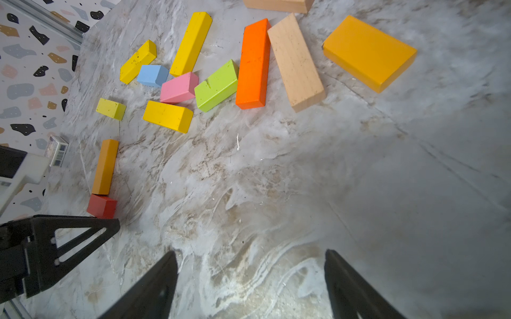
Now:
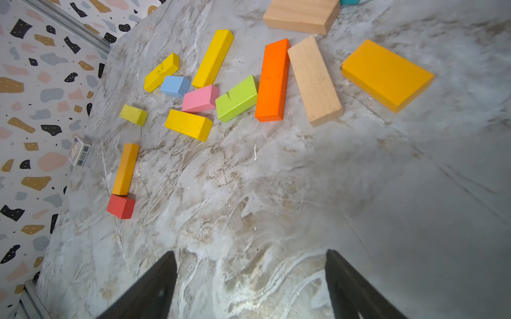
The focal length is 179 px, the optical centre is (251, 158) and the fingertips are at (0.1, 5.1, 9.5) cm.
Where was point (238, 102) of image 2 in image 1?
[218, 90]
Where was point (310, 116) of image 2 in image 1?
[292, 100]
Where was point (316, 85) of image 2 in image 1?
[297, 67]
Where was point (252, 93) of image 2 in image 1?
[232, 79]
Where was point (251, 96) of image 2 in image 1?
[232, 82]
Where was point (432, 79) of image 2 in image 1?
[415, 55]
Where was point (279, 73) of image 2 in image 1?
[259, 56]
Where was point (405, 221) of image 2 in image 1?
[389, 204]
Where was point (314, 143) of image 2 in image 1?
[297, 129]
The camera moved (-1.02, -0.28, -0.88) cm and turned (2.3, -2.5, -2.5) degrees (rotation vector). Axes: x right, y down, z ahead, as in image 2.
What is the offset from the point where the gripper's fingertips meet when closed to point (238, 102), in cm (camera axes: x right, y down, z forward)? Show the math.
In image 1: (218, 90)
Lens distortion: small
Without the rotation = (218, 90) rotated by (-2.3, 2.5, 2.5) degrees = (229, 97)
Shift in x = 229 − 238 = -9 px, too small to triangulate
Estimated depth ≈ 21.8 cm
Right of the camera ≈ -1.6 cm
Down from the camera ≈ -6.3 cm
Offset = (right, down, depth) − fingertips = (-1.6, -6.3, 21.8) − (0.1, 5.1, 9.5) = (-1.7, -11.4, 12.3) cm
Is that point where the fingertips would close? no
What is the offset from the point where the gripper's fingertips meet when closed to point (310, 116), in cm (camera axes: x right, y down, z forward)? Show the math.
In image 1: (292, 100)
Lens distortion: small
Without the rotation = (292, 100) rotated by (-2.3, 2.5, 2.5) degrees = (302, 109)
Shift in x = 302 − 310 = -8 px, too small to triangulate
Estimated depth ≈ 16.7 cm
Right of the camera ≈ 5.5 cm
Down from the camera ≈ -3.6 cm
Offset = (right, down, depth) − fingertips = (5.5, -3.6, 16.7) − (0.1, 5.1, 9.5) = (5.4, -8.7, 7.2) cm
Is that point where the fingertips would close? no
